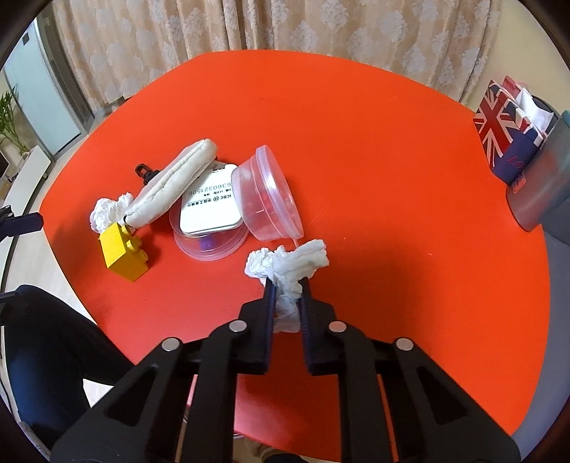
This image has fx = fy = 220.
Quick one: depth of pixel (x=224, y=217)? 12.1 centimetres
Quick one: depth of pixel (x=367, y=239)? 14.7 centimetres
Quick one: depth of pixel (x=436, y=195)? 16.4 centimetres
